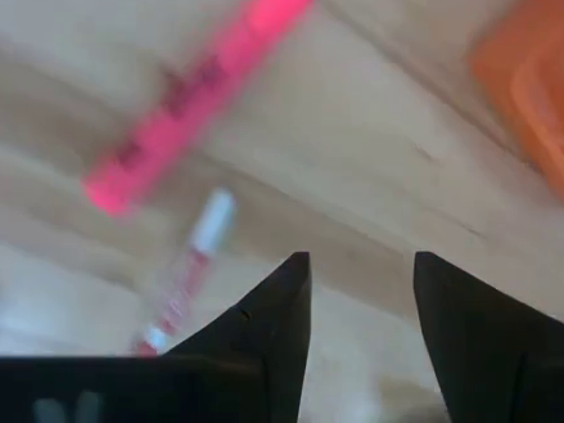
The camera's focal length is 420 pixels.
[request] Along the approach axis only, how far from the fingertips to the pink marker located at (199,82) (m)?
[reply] 0.064m.
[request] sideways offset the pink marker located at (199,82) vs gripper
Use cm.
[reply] 5.7cm to the left.
